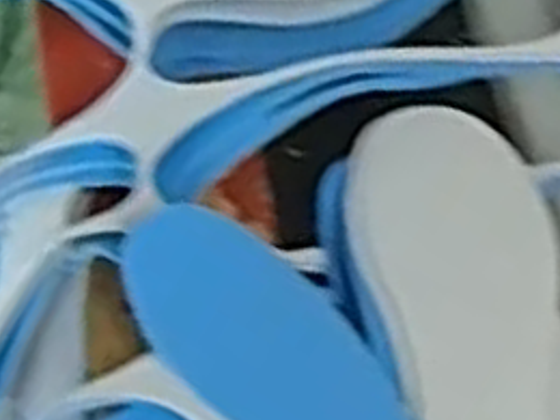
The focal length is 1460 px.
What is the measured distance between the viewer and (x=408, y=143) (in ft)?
2.324

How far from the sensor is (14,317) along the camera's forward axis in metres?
0.632

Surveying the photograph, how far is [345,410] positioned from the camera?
0.623 meters

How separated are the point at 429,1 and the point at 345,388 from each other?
0.837ft

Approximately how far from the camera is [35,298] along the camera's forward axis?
2.092 ft

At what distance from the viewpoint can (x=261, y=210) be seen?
0.715 m

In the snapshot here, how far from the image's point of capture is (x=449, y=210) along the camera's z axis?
2.265 feet

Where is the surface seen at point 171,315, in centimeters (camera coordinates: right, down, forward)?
(-4.6, 4.5, 61.7)

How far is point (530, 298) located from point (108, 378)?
200 millimetres

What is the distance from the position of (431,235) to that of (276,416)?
126mm

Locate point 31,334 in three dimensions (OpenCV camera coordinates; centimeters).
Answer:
(-11.1, 5.6, 64.7)

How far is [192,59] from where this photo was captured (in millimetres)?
750

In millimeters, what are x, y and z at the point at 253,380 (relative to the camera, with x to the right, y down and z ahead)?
(-11, 72, 617)

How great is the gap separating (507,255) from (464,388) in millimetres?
72

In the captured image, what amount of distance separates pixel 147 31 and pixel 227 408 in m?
0.213

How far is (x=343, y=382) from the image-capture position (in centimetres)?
63.0

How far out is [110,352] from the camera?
0.608 m
